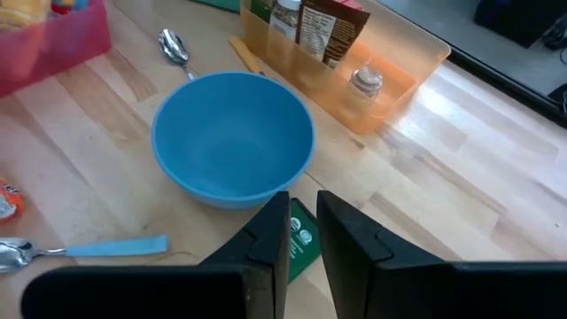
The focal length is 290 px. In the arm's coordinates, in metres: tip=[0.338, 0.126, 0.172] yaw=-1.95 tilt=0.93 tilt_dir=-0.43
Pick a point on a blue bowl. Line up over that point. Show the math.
Blue bowl: pixel (232, 137)
Going straight down, the gripper lands at: (279, 285)
Error right in the image ≈ -0.057 m
Error up in the image ≈ 0.154 m
Image right, in the arm's axes = (cos(yaw), sin(yaw)) = (cos(-1.95), sin(-1.95)) = (-0.370, -0.929)
Image up, in the arm's axes = (-sin(yaw), cos(yaw)) = (0.929, -0.370)
Move = error right · image right + error up · image up = -0.057 · (-0.370, -0.929) + 0.154 · (0.929, -0.370) = (0.164, -0.004) m
Goal = tip + move = (0.338, 0.126) + (0.164, -0.004) = (0.502, 0.122) m
Length of the move = √(0.164² + (-0.004)²) = 0.164 m
Lined up before the move (within 0.02 m)? 0.164 ≥ 0.02, so no
